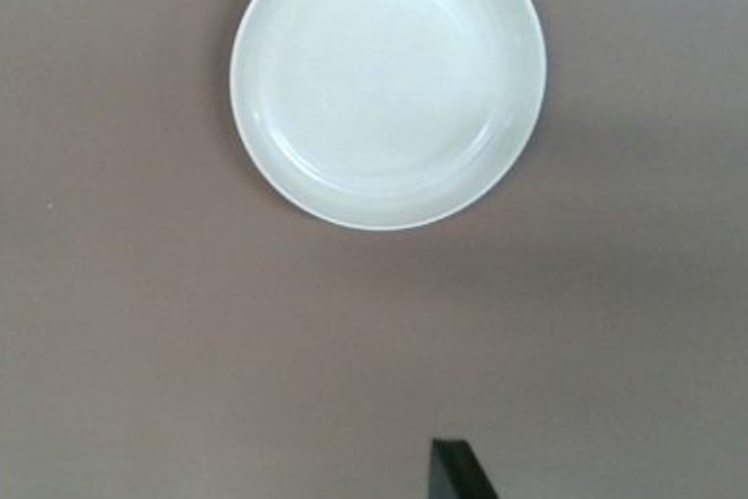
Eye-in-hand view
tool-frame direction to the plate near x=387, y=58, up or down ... Up.
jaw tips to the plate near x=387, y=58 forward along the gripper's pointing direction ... 33.3 centimeters.
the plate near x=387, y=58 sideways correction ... Right by 9.3 centimeters.
